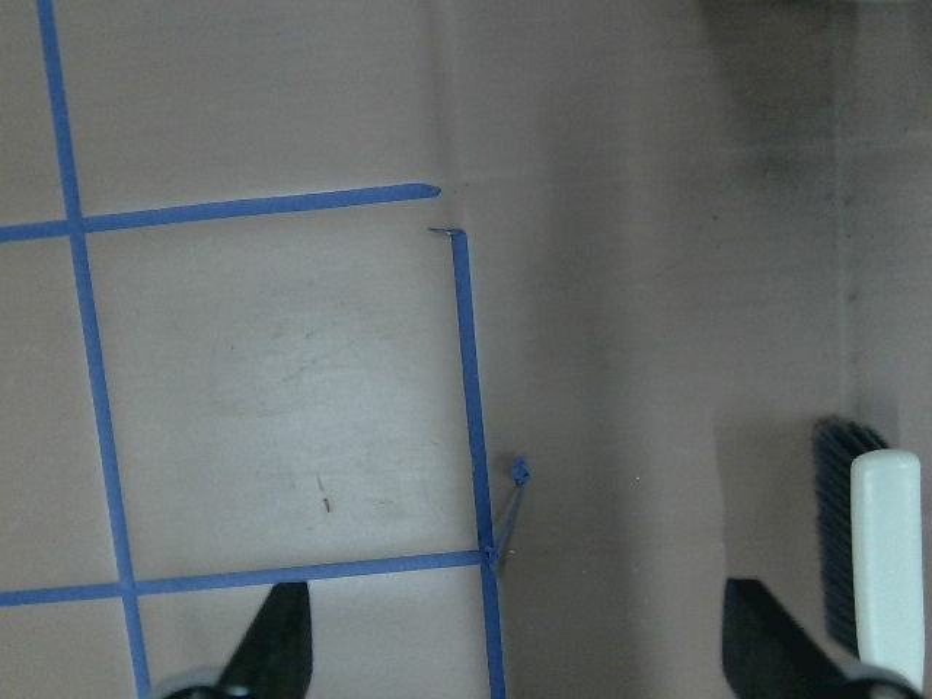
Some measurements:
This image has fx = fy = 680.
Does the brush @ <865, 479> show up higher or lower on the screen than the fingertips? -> higher
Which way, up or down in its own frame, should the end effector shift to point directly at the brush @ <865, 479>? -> down
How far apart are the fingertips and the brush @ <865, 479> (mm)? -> 309
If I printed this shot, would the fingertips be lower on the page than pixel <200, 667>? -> no
